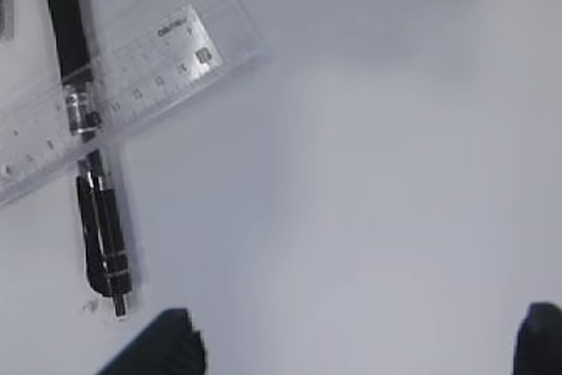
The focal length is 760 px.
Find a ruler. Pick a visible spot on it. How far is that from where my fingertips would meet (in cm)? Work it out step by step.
Where the fingertips would meet: pixel (352, 328), depth: about 12.1 cm
Ruler: pixel (16, 150), depth: about 30.2 cm
Ahead = object depth - fingertip depth = 30.2 - 12.1 = 18.1 cm
Right of the fingertips: about -13.4 cm
Down from the fingertips: about -3.2 cm
Straight-line distance = sqrt(ahead^2 + right^2 + down^2) = sqrt(18.1^2 + (-13.4)^2 + (-3.2)^2) = 22.7 cm
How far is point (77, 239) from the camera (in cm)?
31.5
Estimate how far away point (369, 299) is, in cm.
32.0
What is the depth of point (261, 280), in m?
0.32
